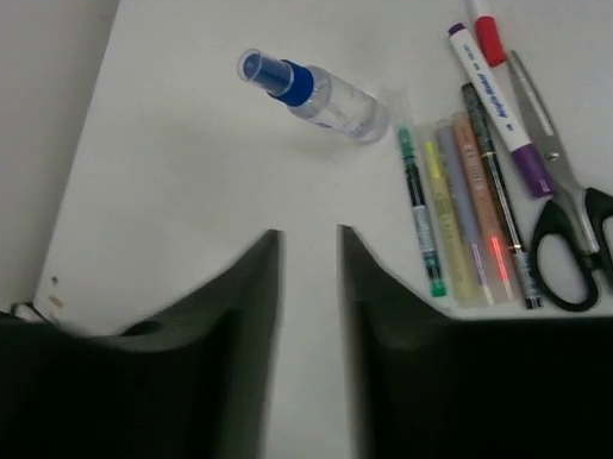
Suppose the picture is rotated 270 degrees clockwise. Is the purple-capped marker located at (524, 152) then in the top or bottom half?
top
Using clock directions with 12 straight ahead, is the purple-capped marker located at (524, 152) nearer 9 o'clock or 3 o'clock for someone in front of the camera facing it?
9 o'clock
